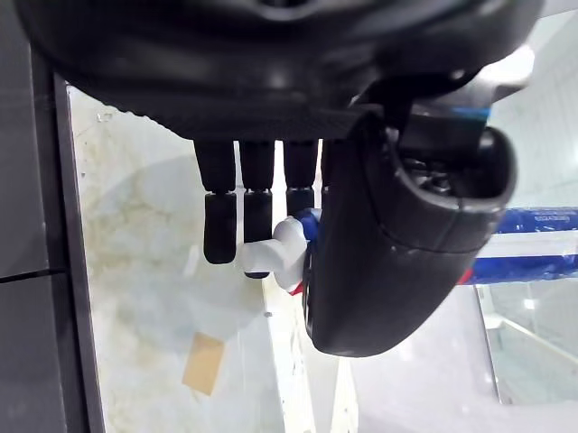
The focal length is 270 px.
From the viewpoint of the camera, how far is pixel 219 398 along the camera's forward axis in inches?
7.78

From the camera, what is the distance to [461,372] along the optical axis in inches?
24.17

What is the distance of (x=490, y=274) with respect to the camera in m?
0.114

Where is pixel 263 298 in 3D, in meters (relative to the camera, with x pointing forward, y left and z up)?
(0.194, 0.027, -0.051)

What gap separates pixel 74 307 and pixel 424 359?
0.669 metres

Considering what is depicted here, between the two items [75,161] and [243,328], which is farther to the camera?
[75,161]

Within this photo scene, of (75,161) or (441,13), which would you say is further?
(75,161)

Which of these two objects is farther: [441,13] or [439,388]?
[439,388]

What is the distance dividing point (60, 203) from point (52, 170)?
0.100 feet

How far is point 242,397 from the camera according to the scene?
0.637 feet

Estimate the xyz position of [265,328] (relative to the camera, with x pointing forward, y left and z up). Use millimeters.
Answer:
(194, 26, -73)

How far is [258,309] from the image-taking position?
19.5 cm

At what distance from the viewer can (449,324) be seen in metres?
0.621

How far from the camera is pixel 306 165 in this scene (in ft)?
0.398

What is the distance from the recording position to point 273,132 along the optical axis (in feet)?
0.212

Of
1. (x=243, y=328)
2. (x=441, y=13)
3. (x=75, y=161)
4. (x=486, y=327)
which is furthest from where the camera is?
(x=486, y=327)

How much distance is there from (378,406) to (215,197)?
2.359 ft

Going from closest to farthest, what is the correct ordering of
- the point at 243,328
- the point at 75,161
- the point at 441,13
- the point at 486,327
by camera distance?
the point at 441,13 < the point at 243,328 < the point at 75,161 < the point at 486,327

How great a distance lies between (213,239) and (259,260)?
0.118ft

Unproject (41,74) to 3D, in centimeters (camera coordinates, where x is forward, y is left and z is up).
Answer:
(24.4, 23.7, 14.0)

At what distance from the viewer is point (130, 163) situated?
218 mm

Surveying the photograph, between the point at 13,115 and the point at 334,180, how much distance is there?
0.346 m

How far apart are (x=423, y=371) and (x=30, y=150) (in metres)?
0.770
